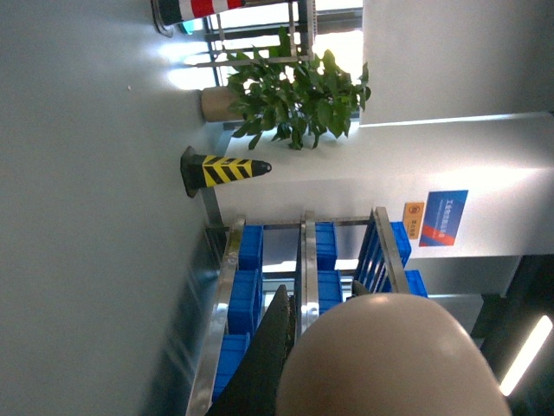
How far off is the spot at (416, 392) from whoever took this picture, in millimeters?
68 mm

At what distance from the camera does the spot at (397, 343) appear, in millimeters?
75 mm

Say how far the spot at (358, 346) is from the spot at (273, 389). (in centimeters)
2.1 cm

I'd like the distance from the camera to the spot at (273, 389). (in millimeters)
75 mm

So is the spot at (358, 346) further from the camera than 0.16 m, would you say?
No

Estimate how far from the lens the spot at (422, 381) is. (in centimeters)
6.9 cm

